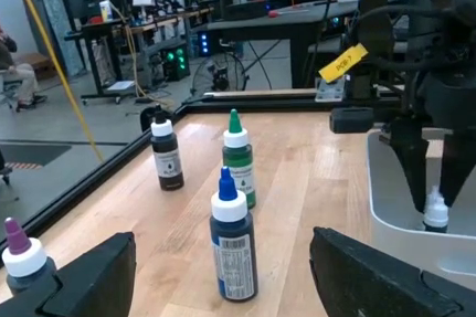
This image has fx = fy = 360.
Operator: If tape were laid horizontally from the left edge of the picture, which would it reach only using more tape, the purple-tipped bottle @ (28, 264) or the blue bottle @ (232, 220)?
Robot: the blue bottle
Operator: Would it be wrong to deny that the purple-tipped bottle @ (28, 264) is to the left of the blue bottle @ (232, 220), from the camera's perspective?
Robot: yes
